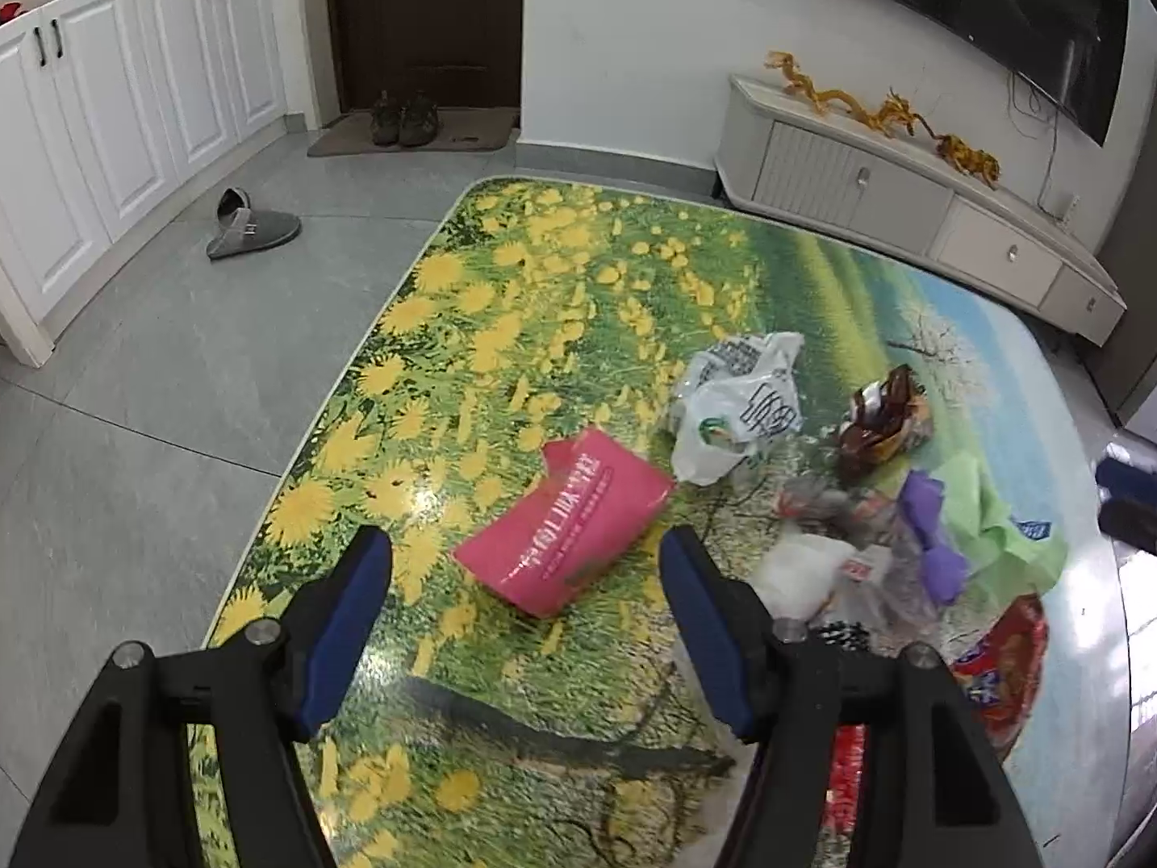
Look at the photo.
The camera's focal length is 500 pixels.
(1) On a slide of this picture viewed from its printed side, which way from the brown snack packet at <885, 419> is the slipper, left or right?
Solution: left
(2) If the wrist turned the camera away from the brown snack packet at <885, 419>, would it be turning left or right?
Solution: left
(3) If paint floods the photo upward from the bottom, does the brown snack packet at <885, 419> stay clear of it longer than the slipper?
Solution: no
